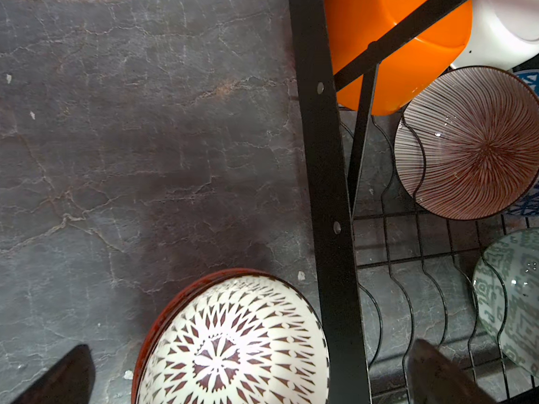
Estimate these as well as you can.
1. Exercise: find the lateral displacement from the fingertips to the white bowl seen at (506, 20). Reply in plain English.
For the fingers to line up with the white bowl seen at (506, 20), the hand should shift 22.7 cm right.
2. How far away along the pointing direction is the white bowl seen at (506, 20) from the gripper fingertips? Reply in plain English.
Looking down the gripper's axis, the fingertips are behind the white bowl seen at (506, 20) by 24.7 cm.
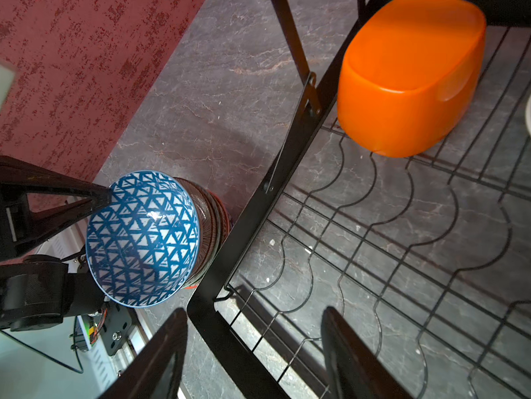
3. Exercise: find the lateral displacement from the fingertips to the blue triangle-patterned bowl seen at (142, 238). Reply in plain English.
For the fingers to line up with the blue triangle-patterned bowl seen at (142, 238), the hand should shift 12.1 cm left.
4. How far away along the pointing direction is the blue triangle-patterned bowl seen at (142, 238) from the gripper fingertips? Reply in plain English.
Looking down the gripper's axis, the fingertips are behind the blue triangle-patterned bowl seen at (142, 238) by 13.7 cm.
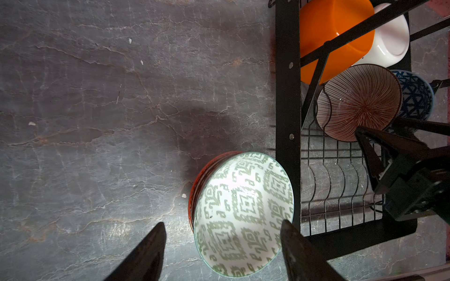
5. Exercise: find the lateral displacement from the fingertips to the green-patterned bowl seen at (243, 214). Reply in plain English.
For the fingers to line up with the green-patterned bowl seen at (243, 214), the hand should shift 2.7 cm right.
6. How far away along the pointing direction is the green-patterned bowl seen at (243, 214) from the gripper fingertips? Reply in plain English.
Looking down the gripper's axis, the fingertips are behind the green-patterned bowl seen at (243, 214) by 8.0 cm.
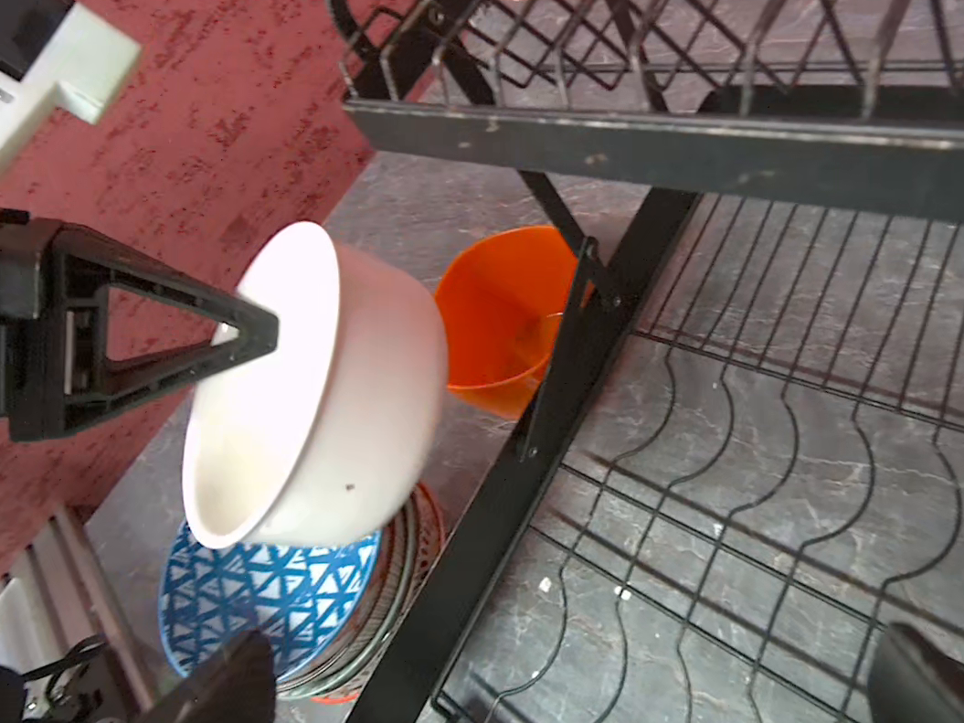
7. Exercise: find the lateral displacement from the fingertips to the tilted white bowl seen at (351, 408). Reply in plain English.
For the fingers to line up with the tilted white bowl seen at (351, 408), the hand should shift 7.4 cm left.
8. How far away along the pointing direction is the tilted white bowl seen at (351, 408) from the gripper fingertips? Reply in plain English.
Looking down the gripper's axis, the fingertips are behind the tilted white bowl seen at (351, 408) by 11.2 cm.
